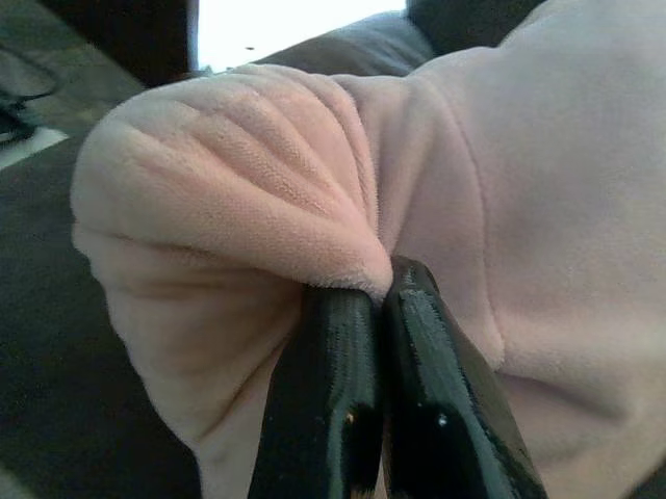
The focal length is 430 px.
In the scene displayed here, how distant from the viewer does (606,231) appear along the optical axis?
0.336 feet

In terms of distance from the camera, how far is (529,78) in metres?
0.12

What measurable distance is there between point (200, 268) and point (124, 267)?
17 mm

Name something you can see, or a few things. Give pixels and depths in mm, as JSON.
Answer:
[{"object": "pillow", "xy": [500, 157], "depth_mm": 109}]

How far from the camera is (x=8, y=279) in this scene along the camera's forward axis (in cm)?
20.4

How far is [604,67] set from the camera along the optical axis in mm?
118

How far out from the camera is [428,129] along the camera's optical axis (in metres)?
0.11

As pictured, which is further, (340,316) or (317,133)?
(317,133)

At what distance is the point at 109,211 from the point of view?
8.0 cm

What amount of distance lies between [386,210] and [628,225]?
59mm

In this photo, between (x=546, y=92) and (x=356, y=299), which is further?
(x=546, y=92)

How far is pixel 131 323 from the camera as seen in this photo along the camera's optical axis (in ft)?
0.31

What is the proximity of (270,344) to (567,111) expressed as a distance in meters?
0.10

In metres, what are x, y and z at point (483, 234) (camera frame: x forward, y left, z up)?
(0.104, -0.036, 0.003)

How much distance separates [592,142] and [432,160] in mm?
41

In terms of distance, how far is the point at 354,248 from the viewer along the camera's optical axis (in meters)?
0.07

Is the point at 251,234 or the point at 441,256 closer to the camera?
the point at 251,234

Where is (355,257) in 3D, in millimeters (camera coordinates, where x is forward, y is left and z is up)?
(75, -3, -2)
